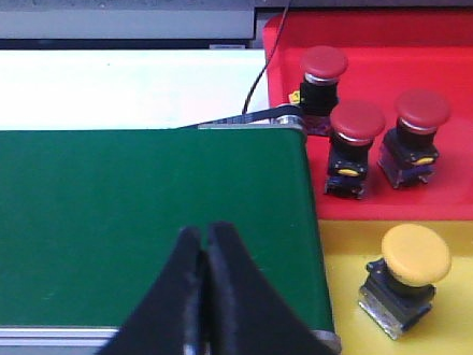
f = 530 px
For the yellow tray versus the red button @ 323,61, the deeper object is the red button.
